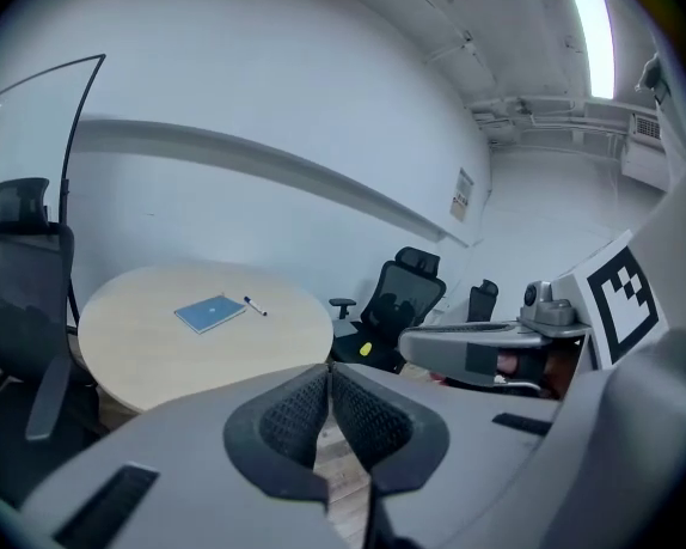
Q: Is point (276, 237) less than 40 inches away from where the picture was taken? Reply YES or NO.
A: NO
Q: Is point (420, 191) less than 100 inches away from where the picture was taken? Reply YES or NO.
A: YES
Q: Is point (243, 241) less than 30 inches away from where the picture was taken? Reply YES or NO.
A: NO
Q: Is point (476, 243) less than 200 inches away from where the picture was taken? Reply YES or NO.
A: YES
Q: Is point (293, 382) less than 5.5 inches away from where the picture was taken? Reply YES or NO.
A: YES
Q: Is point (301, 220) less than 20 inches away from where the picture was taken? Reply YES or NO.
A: NO
